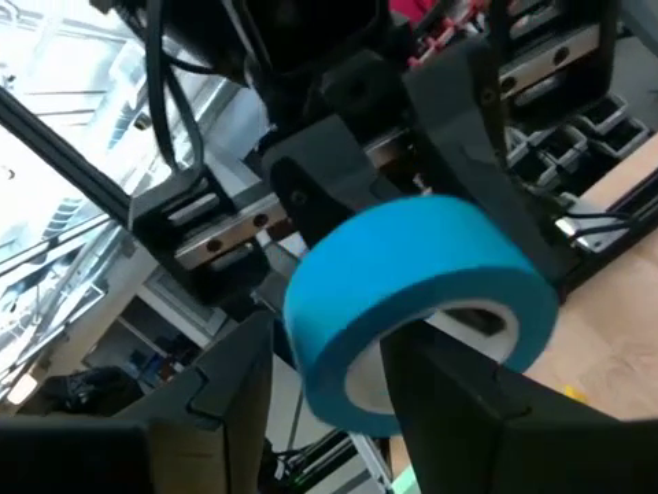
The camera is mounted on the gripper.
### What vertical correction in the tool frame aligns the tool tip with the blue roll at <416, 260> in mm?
22 millimetres up

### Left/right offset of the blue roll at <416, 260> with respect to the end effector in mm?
17 millimetres to the right

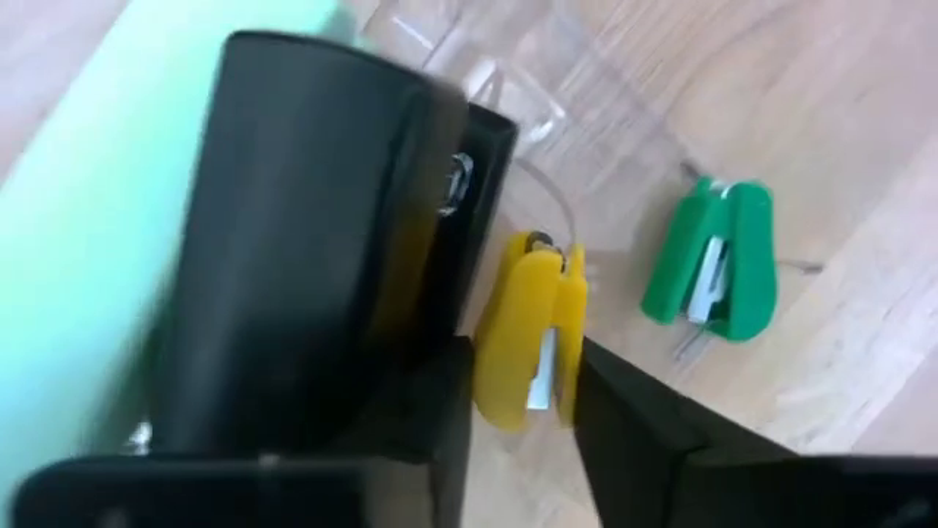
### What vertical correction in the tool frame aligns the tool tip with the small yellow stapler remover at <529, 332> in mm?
11 millimetres up

